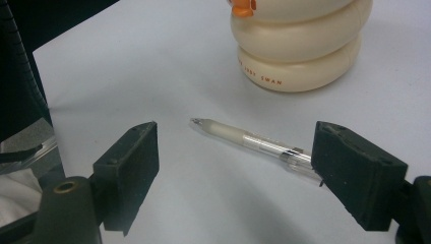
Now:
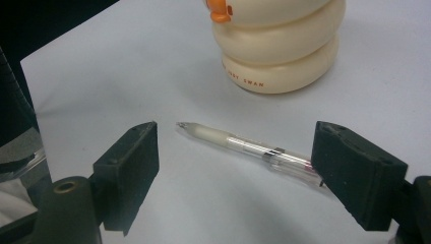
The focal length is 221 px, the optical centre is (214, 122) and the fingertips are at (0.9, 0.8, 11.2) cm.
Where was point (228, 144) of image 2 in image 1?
[244, 142]
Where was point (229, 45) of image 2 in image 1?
[247, 40]
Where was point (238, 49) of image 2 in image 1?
[256, 45]
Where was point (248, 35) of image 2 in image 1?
[268, 30]
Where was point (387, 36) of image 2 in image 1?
[414, 37]
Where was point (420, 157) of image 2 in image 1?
out of view
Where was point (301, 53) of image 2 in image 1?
[323, 51]
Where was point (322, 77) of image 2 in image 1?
[342, 77]
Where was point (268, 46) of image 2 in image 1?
[290, 43]
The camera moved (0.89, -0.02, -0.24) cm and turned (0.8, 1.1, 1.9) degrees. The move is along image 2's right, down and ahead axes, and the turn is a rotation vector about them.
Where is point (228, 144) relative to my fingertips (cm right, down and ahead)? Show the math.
Same point in image 1: (244, 142)
Lens distortion: small
Corrected for the turn = (244, 142) rotated by (-0.8, -1.1, -1.9) degrees = (240, 144)
Parallax in x = 240 - 228 = 12 px
Pixels from centre = 240 - 214 = 26 px
Depth = (focal length * move right - pixels from centre * move ahead) / parallax = (221 * 0.89 - 26 * (-0.24)) / 12 = (196.69 - (-6.24)) / 12 = 202.93 / 12 = 16.9 cm
Right of the camera = (x - centre x) * depth / focal length = (228 - 214) * 16.9 / 221 = 1.1 cm
Down from the camera = (y - centre y) * depth / focal length = (144 - 122) * 16.9 / 221 = 1.7 cm
Offset = (right, down, depth) - fingertips = (1.1, 1.7, 16.9) - (0.9, 0.8, 11.2) = (0.2, 0.9, 5.7) cm
Between the fingers? no
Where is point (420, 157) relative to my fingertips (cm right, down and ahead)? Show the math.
Same point in image 1: out of view, so can't triangulate
Depth by eye ≈ 13.4 cm
Right of the camera = (x - centre x) * depth / focal length = (420 - 214) * 13.4 / 221 = 12.5 cm
Down from the camera = (y - centre y) * depth / focal length = (157 - 122) * 13.4 / 221 = 2.1 cm
Offset = (right, down, depth) - fingertips = (12.5, 2.1, 13.4) - (0.9, 0.8, 11.2) = (11.6, 1.3, 2.2) cm
Between the fingers? no
